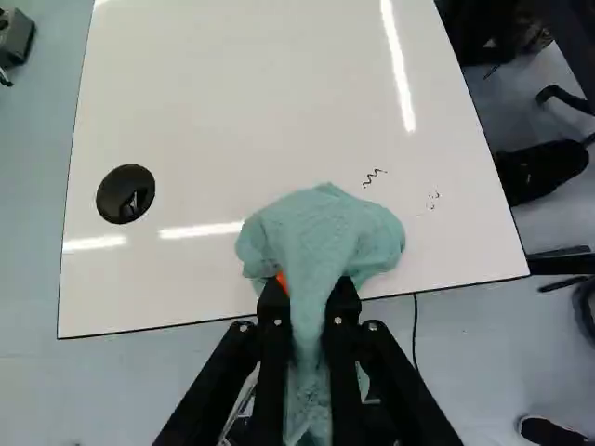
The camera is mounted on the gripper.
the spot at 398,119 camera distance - 30.9 centimeters
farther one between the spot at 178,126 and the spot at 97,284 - the spot at 178,126
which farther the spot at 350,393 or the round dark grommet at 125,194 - the round dark grommet at 125,194
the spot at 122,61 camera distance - 34.7 centimeters
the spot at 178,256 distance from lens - 28.7 centimeters
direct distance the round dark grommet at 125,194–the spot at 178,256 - 11.5 centimeters
